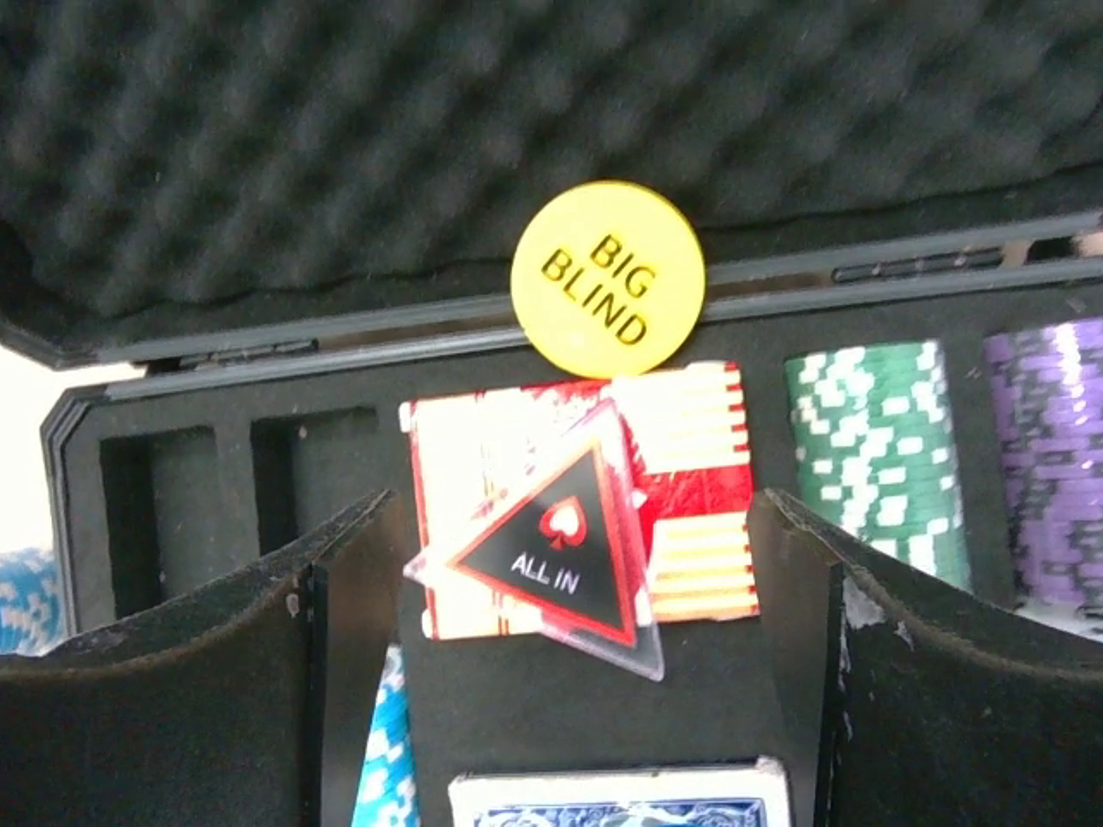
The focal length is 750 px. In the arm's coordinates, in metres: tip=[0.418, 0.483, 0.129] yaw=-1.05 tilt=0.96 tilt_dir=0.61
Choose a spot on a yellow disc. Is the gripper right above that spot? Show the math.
Yellow disc: at (609, 271)
Going straight down, the gripper lands at: (598, 495)
Offset right in the picture: about 0.003 m
Offset up in the picture: about 0.057 m
Picture right, in the arm's axes = (cos(yaw), sin(yaw)) = (cos(-1.05), sin(-1.05)) = (0.498, -0.867)
Picture up, in the arm's axes = (-sin(yaw), cos(yaw)) = (0.867, 0.498)
Move = offset right * picture right + offset up * picture up = 0.003 * (0.498, -0.867) + 0.057 * (0.867, 0.498) = (0.051, 0.026) m
Target = tip + move = (0.418, 0.483) + (0.051, 0.026) = (0.469, 0.509) m
Length of the move = sqrt(0.051^2 + 0.026^2) = 0.057 m
Lined up (within 0.02 m)? 0.057 >= 0.02, so no
